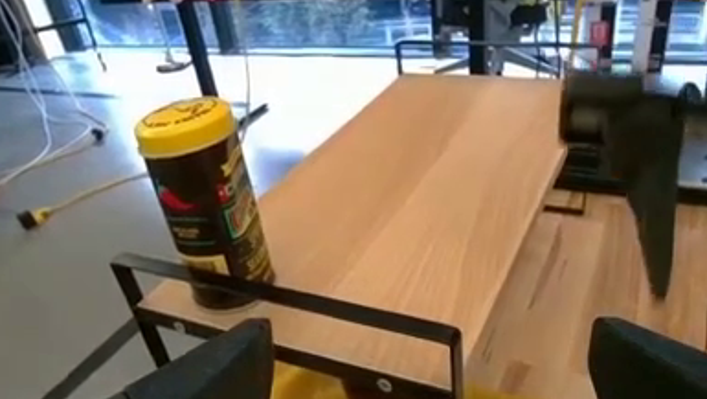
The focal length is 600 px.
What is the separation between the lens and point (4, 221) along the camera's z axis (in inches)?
98.41

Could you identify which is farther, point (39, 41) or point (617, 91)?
point (39, 41)

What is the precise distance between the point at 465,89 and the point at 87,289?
1.781m

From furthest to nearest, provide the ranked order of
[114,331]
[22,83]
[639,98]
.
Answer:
[22,83]
[114,331]
[639,98]

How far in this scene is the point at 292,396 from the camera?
44.3cm

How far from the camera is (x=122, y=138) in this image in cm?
308.8

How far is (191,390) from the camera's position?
0.074 meters

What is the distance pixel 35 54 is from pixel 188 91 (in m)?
1.336

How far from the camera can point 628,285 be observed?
525 mm

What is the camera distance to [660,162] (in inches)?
10.15

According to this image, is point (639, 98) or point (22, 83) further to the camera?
point (22, 83)

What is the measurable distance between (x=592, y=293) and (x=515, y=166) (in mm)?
169

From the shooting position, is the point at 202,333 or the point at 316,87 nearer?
the point at 202,333

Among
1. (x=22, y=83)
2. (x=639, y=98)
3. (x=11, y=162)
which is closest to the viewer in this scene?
(x=639, y=98)

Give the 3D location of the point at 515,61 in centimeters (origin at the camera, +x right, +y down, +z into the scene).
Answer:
(69.1, -58.1, 257.1)

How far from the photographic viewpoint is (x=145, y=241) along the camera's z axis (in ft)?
7.256

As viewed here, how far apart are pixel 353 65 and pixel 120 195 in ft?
5.464

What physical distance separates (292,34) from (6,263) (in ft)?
7.069

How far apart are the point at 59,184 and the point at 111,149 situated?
34.2 cm

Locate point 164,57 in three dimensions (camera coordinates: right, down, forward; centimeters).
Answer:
(-122.3, -90.7, 397.1)

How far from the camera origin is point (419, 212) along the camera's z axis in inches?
15.72

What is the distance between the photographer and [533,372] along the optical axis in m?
0.453

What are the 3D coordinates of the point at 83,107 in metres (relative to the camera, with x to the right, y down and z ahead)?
(-1.590, -0.533, 3.592)
